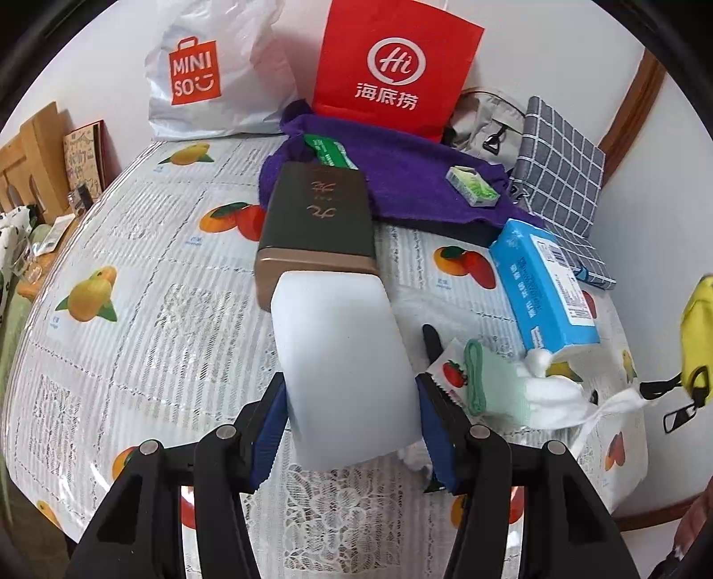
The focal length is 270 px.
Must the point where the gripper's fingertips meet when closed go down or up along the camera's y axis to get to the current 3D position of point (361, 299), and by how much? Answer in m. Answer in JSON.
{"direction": "up", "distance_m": 0.039}

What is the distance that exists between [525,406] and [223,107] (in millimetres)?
478

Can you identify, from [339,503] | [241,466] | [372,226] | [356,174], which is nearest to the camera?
[241,466]

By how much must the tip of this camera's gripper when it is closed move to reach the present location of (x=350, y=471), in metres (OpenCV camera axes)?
(-0.001, 0.072, 0.027)

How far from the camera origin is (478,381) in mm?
187

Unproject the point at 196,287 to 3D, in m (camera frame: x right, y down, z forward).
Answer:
(-0.129, -0.019, 0.201)

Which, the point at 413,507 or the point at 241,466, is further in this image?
the point at 413,507

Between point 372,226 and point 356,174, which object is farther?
point 356,174

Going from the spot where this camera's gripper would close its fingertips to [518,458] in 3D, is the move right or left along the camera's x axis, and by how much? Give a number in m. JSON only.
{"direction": "right", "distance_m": 0.050}

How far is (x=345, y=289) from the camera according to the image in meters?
0.112

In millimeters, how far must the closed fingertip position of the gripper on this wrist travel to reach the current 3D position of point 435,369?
87

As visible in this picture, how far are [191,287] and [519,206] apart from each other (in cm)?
45.9

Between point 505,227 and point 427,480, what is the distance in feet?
0.890

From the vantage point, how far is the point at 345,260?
0.547 feet

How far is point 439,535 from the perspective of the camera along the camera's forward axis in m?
0.139

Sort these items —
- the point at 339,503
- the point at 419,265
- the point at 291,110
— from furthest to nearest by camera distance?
the point at 291,110 → the point at 419,265 → the point at 339,503

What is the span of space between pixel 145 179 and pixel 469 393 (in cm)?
44.0

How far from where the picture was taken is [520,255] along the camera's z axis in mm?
250

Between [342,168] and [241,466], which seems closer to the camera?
[241,466]

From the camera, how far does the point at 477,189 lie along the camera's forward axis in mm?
339

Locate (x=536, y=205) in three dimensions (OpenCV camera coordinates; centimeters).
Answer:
(32.8, -18.5, 38.1)

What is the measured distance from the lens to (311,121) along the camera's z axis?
1.127 ft

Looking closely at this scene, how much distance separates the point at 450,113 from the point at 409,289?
33.9 cm

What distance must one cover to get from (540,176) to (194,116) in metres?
0.558

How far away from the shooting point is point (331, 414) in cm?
9.0

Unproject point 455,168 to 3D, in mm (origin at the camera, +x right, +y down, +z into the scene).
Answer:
(157, -215, 356)

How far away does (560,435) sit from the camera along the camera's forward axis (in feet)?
0.645
